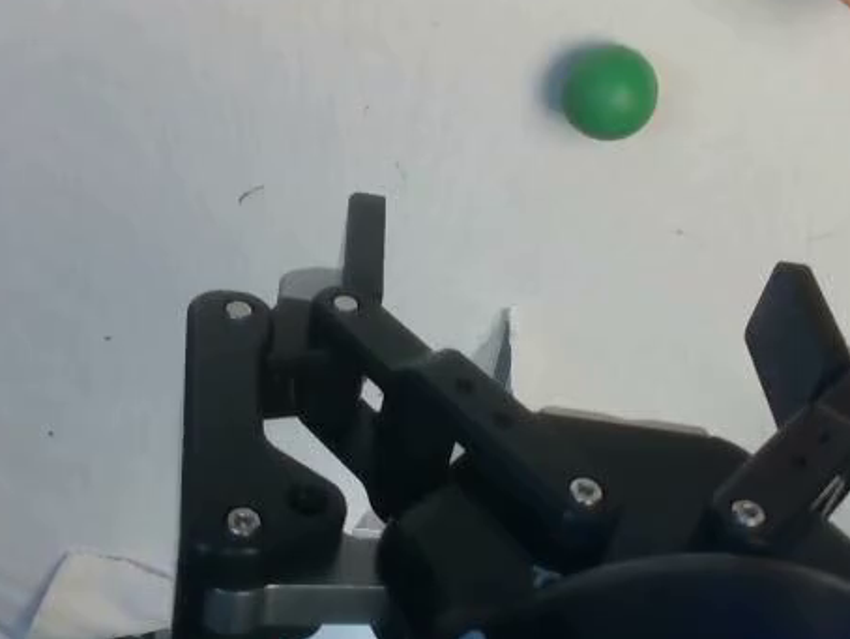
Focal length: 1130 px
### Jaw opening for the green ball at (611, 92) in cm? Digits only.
4.0

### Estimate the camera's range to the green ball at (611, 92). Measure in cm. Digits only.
50.7

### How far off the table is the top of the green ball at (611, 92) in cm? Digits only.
4.0

